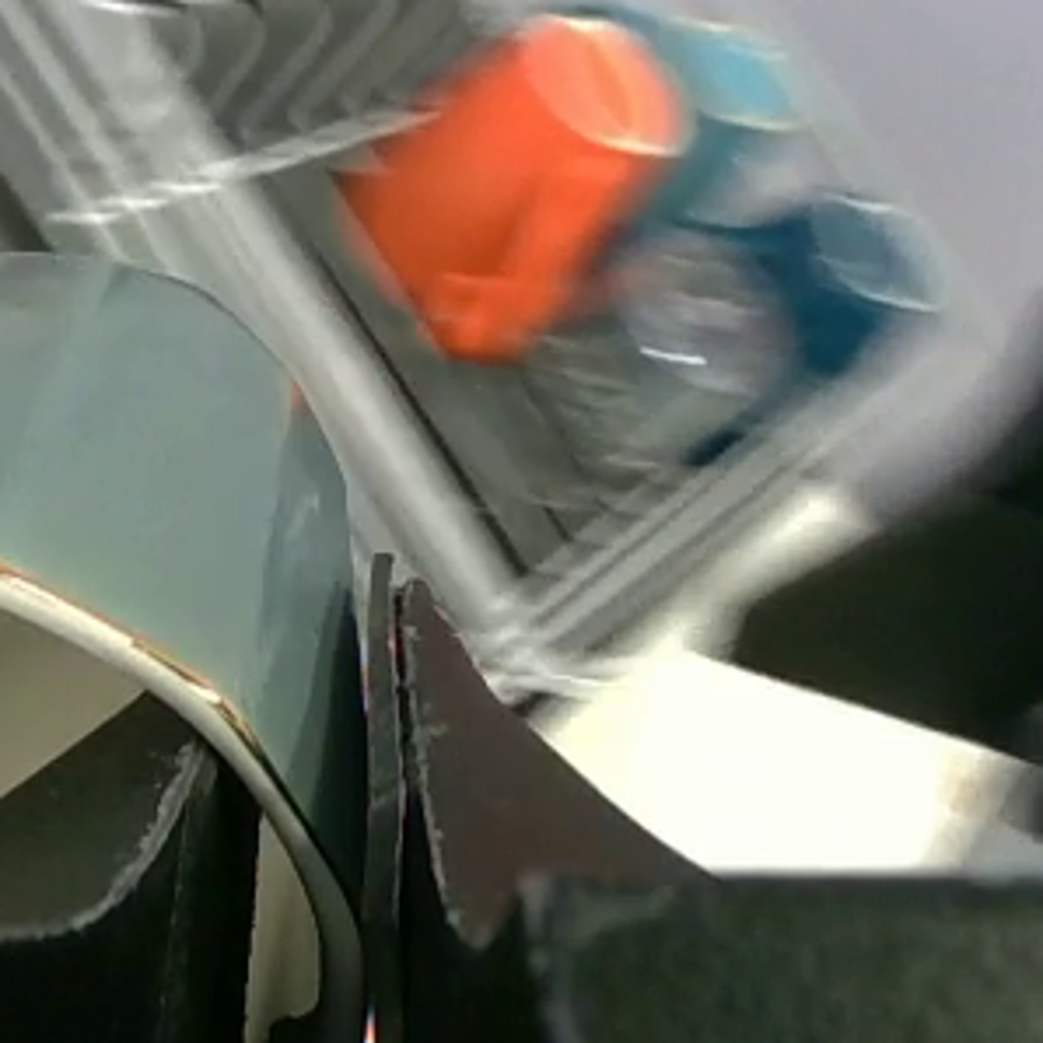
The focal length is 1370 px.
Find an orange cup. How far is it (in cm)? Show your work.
Pixel: (488, 208)
Edges: (402, 295), (655, 59)
Size in pixels = √((655 - 402)² + (295 - 59)²) = 346 px
Actual size ≈ 12.8 cm
Distance from the camera = focal length · actual size / size in pixels = 1370 · 12.8 / 346 = 50.7 cm
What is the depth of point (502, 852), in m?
0.079
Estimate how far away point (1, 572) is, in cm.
9.6
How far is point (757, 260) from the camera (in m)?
0.524
